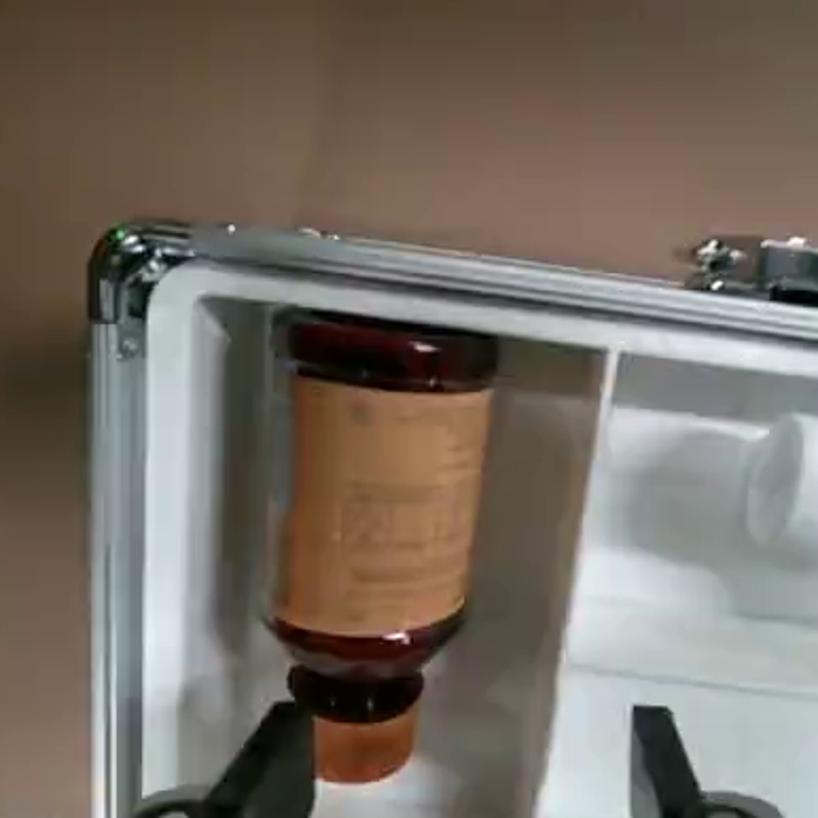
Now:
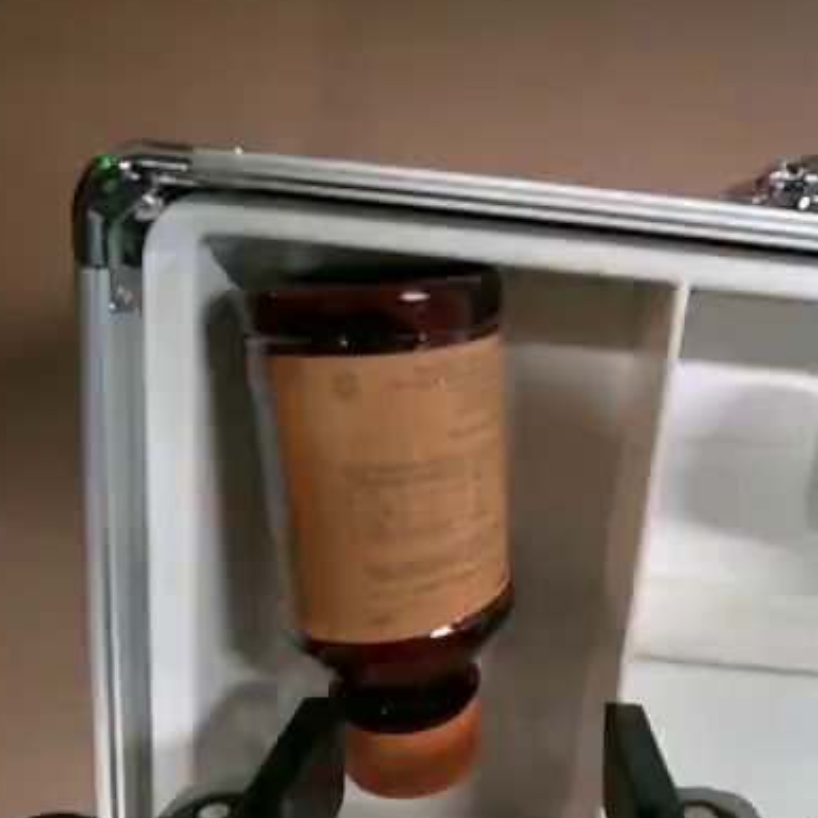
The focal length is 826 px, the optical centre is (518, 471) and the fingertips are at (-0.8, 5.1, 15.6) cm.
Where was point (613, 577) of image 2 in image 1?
[556, 594]
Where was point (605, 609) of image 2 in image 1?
[543, 623]
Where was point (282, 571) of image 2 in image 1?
[271, 567]
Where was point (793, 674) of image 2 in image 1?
[716, 687]
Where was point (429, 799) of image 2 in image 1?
[377, 785]
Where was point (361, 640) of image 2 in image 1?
[336, 632]
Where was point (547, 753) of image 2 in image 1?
[489, 747]
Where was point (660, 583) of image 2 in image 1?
[593, 602]
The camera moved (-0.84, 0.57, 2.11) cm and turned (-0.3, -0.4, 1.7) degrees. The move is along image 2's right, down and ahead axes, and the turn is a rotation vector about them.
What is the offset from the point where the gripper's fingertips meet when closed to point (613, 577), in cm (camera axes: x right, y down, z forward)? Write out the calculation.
Match in image 1: (556, 594)
Lens distortion: small
Without the rotation = (556, 594) rotated by (0.3, 0.4, -1.7) degrees = (565, 588)
Disparity in x = 565 - 613 = -48 px
Pixels from centre = 565 - 518 = 47 px
Depth = (focal length × move right - pixels from centre × move ahead) / disparity = (826 × (-0.84) - 47 × 2.11) / (-48) = (-693.84 - 99.17) / (-48) = -793.01 / (-48) = 16.5 cm
Right of the camera = (x - centre x) × depth / focal length = (613 - 518) × 16.5 / 826 = 1.9 cm
Down from the camera = (y - centre y) × depth / focal length = (577 - 471) × 16.5 / 826 = 2.1 cm
Offset = (right, down, depth) - fingertips = (1.9, 2.1, 16.5) - (-0.8, 5.1, 15.6) = (2.7, -3.0, 0.9) cm
Between the fingers? no
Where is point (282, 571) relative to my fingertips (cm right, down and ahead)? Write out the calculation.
Match in image 1: (271, 567)
Lens distortion: small
Without the rotation = (271, 567) rotated by (0.3, 0.4, -1.7) degrees = (280, 570)
Disparity in x = 280 - 282 = -2 px, too small to triangulate
Depth ≈ 13.9 cm
Right of the camera = (x - centre x) × depth / focal length = (282 - 518) × 13.9 / 826 = -4.0 cm
Down from the camera = (y - centre y) × depth / focal length = (571 - 471) × 13.9 / 826 = 1.7 cm
Offset = (right, down, depth) - fingertips = (-4.0, 1.7, 13.9) - (-0.8, 5.1, 15.6) = (-3.2, -3.4, -1.7) cm
Between the fingers? no
